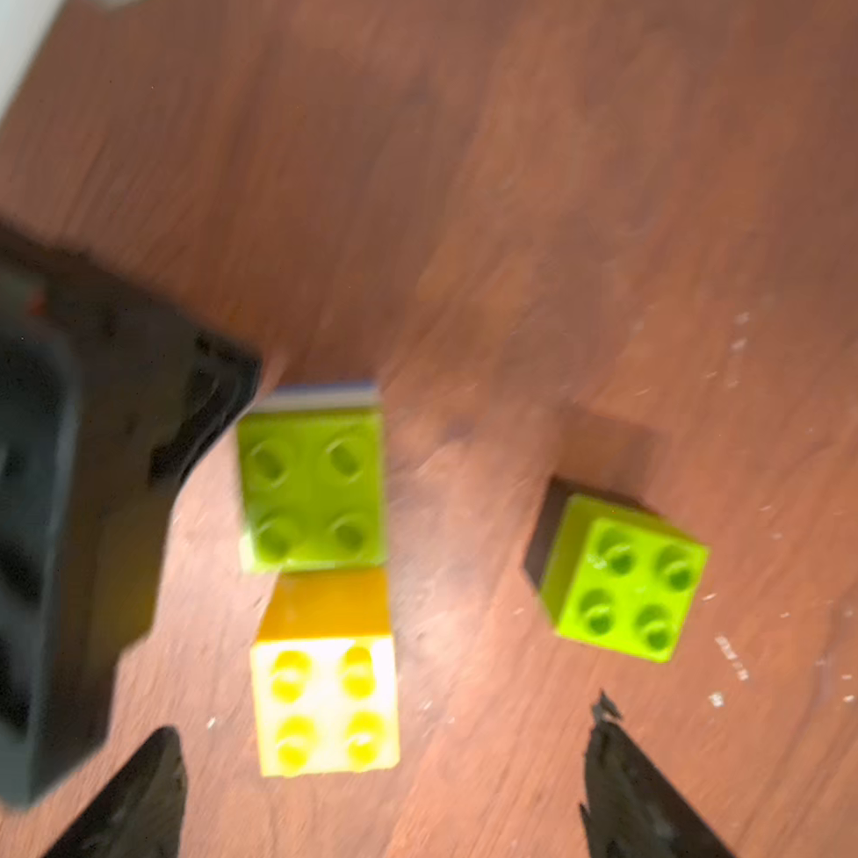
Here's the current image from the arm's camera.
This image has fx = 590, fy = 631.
### Suppose the photo is turned upside down. Does the lime green brick at (x=310, y=458) end up nearer the bottom than the yellow brick at (x=322, y=656)?
a: no
b: yes
b

### Which is safer from a crop that removes the bottom part of the photo, the lime green brick at (x=310, y=458) or the yellow brick at (x=322, y=656)?
a: the lime green brick
b: the yellow brick
a

